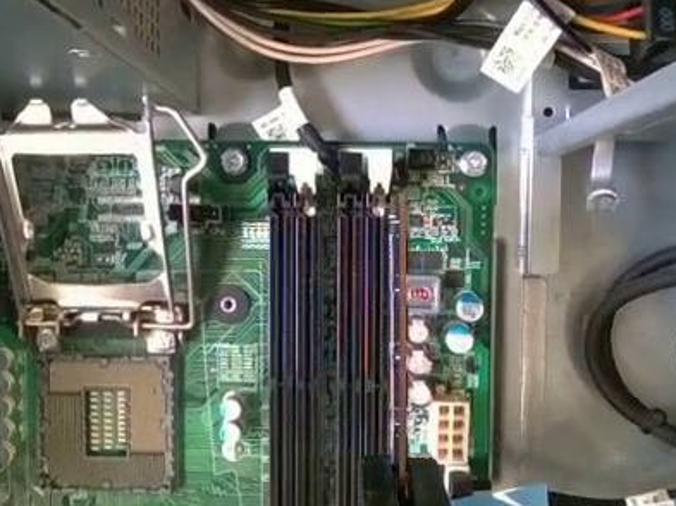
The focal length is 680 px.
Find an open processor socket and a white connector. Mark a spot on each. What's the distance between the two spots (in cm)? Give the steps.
Open processor socket: at (109, 413), depth ≈ 20.8 cm
White connector: at (449, 427), depth ≈ 19.9 cm
Difference in the image plane ≈ 10.3 cm
Depth difference = 20.8 - 19.9 = 0.9 cm
Distance = √(difference in the image plane² + depth difference²) = √(10.3² + 0.9²) = 10.3 cm
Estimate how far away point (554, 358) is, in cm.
22.3
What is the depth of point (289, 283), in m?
0.20
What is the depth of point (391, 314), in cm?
20.1
